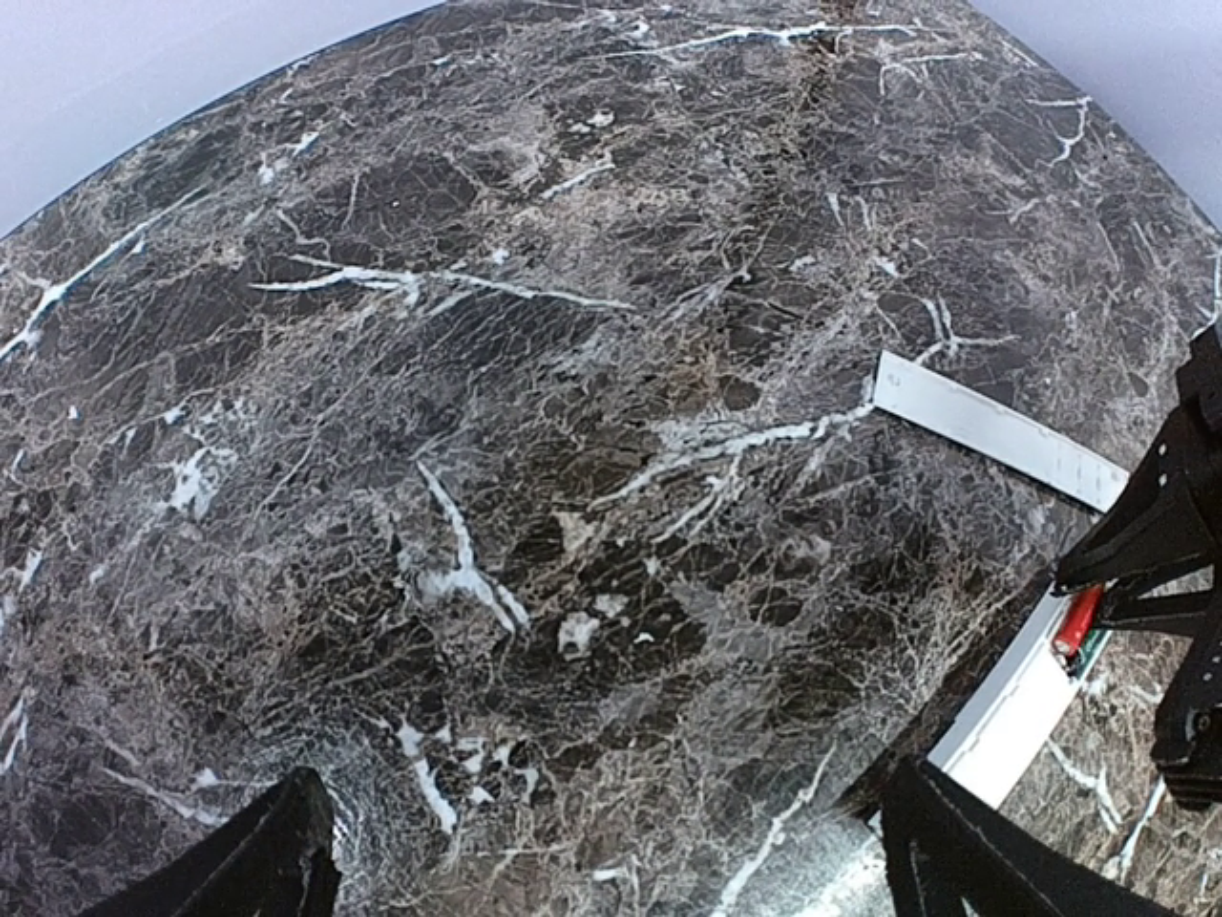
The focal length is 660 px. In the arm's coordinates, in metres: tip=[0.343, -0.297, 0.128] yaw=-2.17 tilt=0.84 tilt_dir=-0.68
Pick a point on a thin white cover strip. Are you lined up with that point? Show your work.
Thin white cover strip: pixel (997, 432)
Spot straight below the gripper: (577, 773)
Gap right in the picture ≈ 0.185 m
Gap up in the picture ≈ 0.124 m
Picture right, in the arm's axes = (cos(yaw), sin(yaw)) = (cos(-2.17), sin(-2.17)) = (-0.564, -0.826)
Picture up, in the arm's axes = (-sin(yaw), cos(yaw)) = (0.826, -0.564)
Move = gap right × picture right + gap up × picture up = 0.185 × (-0.564, -0.826) + 0.124 × (0.826, -0.564) = (-0.002, -0.223) m
Target = tip + move = (0.343, -0.297) + (-0.002, -0.223) = (0.341, -0.520) m
Distance to move = √((-0.002)² + (-0.223)²) = 0.223 m
Lined up (within 0.02 m)? 0.223 ≥ 0.02, so no
